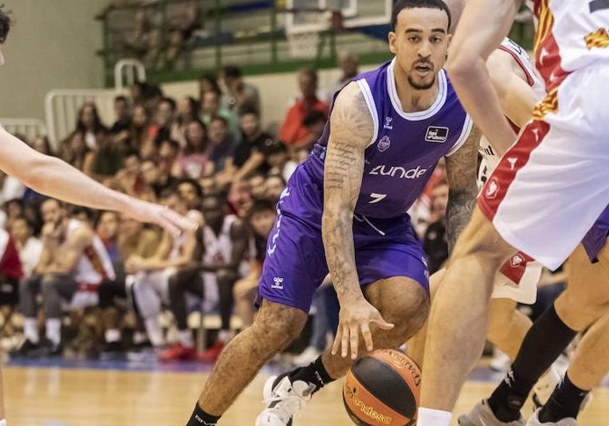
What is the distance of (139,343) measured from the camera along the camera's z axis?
1617 cm

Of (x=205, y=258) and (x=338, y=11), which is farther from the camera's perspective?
(x=338, y=11)

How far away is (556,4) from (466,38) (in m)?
0.27

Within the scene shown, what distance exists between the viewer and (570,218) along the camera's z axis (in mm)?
4389

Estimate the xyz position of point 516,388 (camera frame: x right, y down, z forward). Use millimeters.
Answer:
(845, 699, 6444)

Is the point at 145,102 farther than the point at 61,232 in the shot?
Yes

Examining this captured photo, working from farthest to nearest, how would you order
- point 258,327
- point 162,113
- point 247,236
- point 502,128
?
point 162,113 > point 247,236 > point 258,327 > point 502,128

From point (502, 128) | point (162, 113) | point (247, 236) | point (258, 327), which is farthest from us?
point (162, 113)

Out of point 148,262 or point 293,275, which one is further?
point 148,262

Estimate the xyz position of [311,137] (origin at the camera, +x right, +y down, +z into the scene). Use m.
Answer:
(0.07, -0.77, 16.49)

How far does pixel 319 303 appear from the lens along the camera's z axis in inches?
536

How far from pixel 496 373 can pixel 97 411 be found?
163 inches

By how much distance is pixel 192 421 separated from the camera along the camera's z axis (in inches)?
234

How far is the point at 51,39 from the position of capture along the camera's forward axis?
24.4 metres

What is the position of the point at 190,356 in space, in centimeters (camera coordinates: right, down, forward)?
(-108, 136, 1539)

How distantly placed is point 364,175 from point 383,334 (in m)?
0.59

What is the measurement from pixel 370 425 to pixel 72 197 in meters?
1.77

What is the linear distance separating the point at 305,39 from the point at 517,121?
15.7m

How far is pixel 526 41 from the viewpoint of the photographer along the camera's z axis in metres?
18.0

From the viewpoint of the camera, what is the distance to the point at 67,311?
54.8ft

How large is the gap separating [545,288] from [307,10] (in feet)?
25.9

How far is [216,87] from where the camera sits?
60.3 ft

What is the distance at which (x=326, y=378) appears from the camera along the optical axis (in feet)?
20.3
